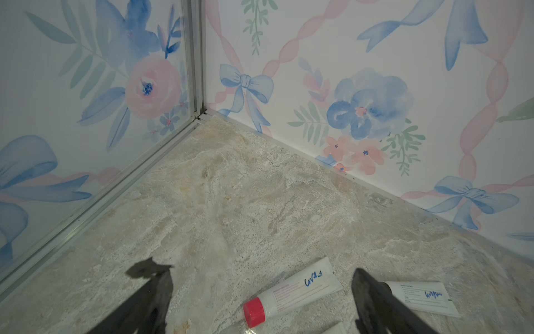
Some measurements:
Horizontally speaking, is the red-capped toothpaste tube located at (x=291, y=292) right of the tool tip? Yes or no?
Yes
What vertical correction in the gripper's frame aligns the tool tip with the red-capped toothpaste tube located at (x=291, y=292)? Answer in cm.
Down: 17.3 cm.
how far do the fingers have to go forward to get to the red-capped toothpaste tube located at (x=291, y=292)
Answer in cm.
Roughly 9.5 cm.
